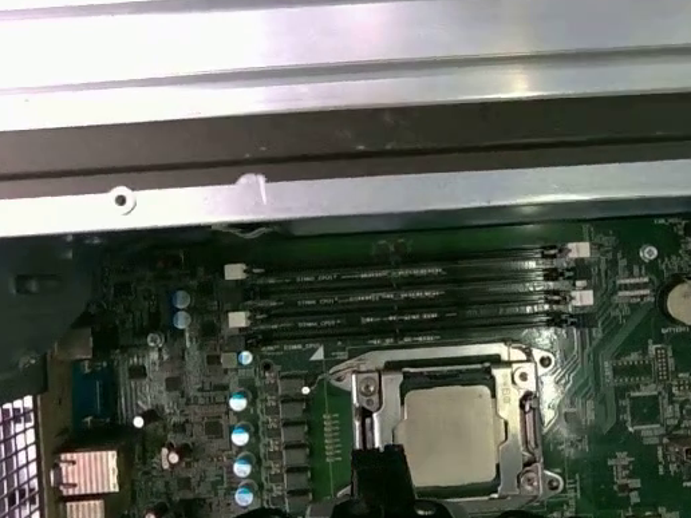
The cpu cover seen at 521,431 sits 23.3 cm from the camera.
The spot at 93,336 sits 21.6 cm from the camera.
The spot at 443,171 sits 9.3 cm from the camera.
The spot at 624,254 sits 24.3 cm from the camera.
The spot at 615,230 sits 24.3 cm from the camera.
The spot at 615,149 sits 9.3 cm from the camera.
